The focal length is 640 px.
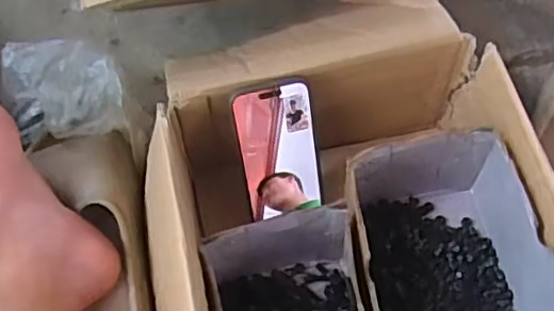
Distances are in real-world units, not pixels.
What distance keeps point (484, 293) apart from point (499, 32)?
12.87 inches

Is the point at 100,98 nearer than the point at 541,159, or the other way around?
the point at 541,159

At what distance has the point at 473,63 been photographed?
23.24 inches

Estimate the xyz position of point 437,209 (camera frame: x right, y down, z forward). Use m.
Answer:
(0.159, 0.054, 0.626)

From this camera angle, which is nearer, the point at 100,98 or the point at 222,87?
the point at 222,87

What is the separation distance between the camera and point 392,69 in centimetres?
59.2

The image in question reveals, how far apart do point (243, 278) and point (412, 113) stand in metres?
0.24

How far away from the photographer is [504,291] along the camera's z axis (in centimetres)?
57.2

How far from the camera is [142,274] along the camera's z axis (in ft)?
1.87

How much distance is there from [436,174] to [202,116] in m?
0.23

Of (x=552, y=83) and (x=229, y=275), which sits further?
(x=552, y=83)

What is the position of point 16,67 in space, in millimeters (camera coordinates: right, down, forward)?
(-252, -83, 640)

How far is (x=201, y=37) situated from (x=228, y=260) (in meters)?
0.30

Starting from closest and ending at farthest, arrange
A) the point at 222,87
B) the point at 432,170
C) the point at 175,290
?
the point at 175,290 < the point at 222,87 < the point at 432,170

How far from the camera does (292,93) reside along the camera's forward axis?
551mm

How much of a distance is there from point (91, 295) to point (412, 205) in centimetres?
31.2

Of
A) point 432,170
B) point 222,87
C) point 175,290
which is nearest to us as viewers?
point 175,290

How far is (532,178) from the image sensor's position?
1.743ft

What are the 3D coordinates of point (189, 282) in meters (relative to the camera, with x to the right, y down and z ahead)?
(-0.063, 0.093, 0.459)

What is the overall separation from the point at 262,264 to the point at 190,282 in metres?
0.12

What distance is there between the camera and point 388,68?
59.1 cm

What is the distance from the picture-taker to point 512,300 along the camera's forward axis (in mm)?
568

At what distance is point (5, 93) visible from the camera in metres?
0.65
